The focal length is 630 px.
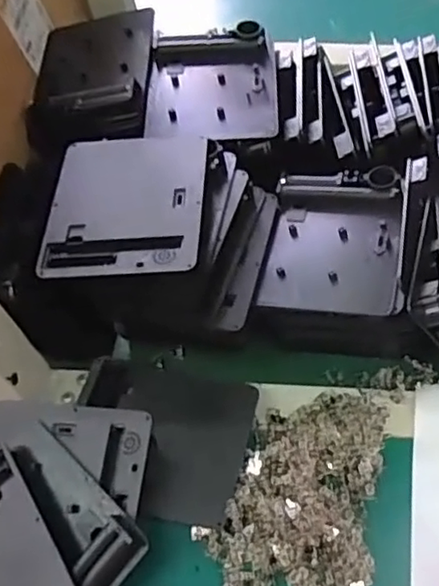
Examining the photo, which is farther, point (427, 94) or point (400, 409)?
point (427, 94)

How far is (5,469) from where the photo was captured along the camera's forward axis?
0.45 metres

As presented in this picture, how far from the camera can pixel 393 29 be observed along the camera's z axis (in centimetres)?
76.3

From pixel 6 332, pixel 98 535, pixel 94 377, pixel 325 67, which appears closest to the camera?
pixel 98 535

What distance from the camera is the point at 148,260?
1.467 feet

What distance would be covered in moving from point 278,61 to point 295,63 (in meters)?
0.02

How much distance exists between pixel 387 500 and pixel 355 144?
11.25 inches

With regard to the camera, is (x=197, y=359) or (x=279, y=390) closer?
(x=279, y=390)

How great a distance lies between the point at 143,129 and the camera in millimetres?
545

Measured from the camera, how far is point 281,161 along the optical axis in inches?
20.90

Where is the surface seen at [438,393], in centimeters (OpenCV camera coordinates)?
(17.2, 7.9, 47.3)

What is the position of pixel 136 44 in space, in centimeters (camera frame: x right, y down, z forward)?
(-7.3, -22.8, 60.7)

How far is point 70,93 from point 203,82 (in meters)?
0.12

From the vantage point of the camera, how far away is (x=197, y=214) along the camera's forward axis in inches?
18.32

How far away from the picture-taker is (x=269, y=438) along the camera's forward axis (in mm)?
466

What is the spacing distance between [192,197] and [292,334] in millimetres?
131

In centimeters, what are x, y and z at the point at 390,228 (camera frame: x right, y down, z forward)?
(13.4, -5.0, 48.1)

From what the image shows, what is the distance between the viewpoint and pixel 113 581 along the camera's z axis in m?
0.41

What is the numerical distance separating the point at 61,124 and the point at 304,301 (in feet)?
0.86

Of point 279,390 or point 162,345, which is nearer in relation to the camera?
point 279,390

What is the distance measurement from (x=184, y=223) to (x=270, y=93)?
0.17 meters

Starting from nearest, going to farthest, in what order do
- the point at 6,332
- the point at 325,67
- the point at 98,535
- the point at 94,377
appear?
the point at 98,535 < the point at 6,332 < the point at 94,377 < the point at 325,67

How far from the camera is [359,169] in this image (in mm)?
514
